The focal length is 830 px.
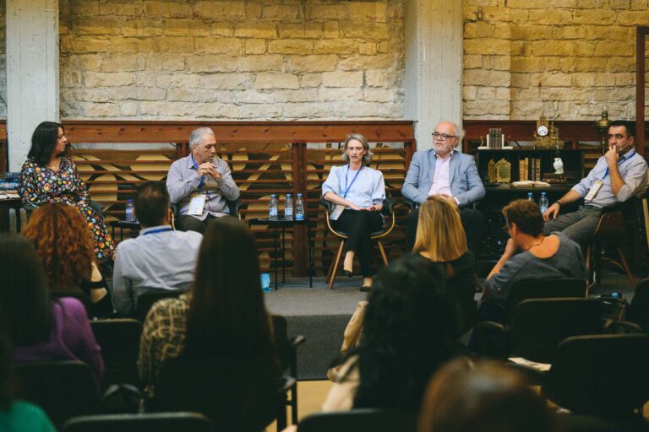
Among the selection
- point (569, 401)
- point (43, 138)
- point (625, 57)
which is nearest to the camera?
point (569, 401)

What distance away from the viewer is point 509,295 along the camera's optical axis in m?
4.08

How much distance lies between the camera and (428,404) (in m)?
1.26

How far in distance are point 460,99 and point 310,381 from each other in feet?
12.4

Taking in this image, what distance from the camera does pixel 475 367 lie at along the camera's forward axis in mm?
1216

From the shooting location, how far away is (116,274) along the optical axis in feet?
13.3

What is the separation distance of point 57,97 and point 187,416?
243 inches

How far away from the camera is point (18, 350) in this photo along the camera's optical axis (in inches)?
102

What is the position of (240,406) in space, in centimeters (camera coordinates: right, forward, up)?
(-26, 260, -60)

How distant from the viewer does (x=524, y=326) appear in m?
3.70

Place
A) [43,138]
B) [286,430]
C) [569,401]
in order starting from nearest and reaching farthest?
[286,430], [569,401], [43,138]

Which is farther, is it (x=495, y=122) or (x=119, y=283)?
(x=495, y=122)

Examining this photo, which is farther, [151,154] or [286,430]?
[151,154]

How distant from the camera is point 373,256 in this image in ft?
25.8

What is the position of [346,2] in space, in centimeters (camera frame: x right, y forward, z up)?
(23, 840, 216)

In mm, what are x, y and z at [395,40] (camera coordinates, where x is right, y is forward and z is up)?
(723, 8492, 1798)

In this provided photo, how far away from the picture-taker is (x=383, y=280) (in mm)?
2195

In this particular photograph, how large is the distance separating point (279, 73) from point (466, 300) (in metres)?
4.77

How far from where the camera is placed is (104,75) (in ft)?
26.5

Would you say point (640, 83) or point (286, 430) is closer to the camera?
point (286, 430)

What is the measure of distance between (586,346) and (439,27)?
18.5ft

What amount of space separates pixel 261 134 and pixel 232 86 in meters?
0.73

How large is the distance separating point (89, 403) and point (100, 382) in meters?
0.64
